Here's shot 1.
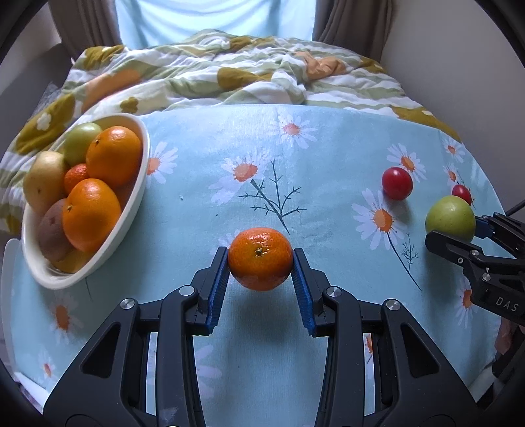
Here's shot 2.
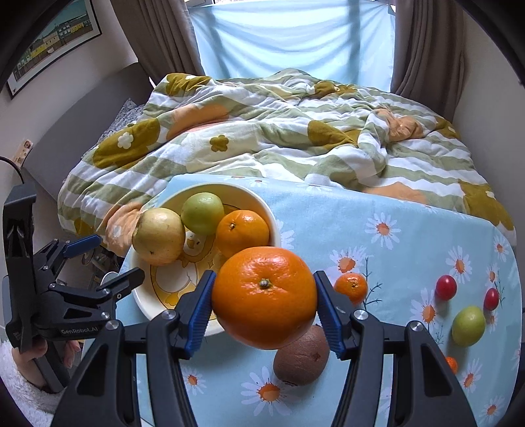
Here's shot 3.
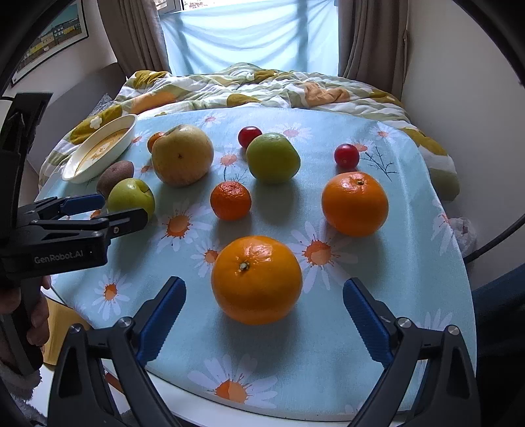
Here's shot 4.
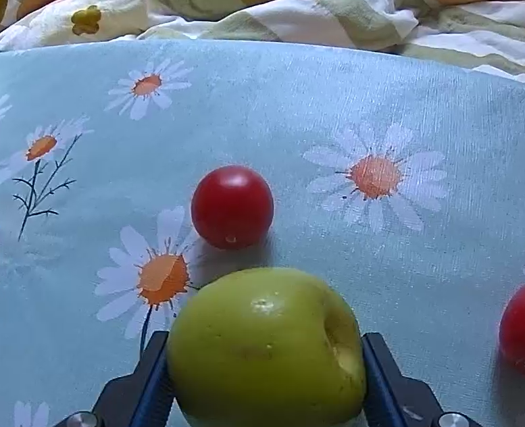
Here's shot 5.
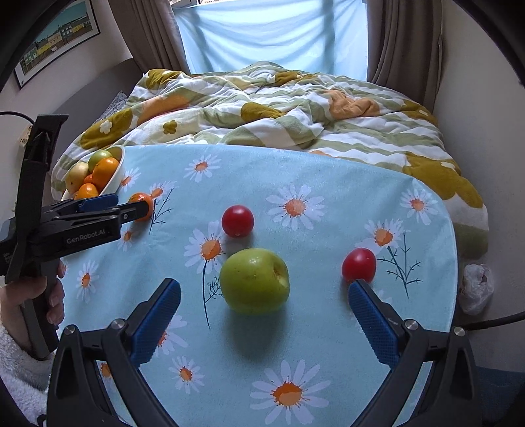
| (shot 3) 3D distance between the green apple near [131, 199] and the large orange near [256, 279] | 14.2 cm |
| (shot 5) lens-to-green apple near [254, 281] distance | 12.8 cm |
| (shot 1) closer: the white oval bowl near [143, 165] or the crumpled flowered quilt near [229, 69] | the white oval bowl |
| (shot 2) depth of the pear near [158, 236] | 20.6 cm |
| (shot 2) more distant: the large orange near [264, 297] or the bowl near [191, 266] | the bowl |
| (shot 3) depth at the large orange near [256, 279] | 10.5 cm |
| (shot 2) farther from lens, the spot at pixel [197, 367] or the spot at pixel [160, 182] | the spot at pixel [160, 182] |
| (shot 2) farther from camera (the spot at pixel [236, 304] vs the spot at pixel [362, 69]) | the spot at pixel [362, 69] |
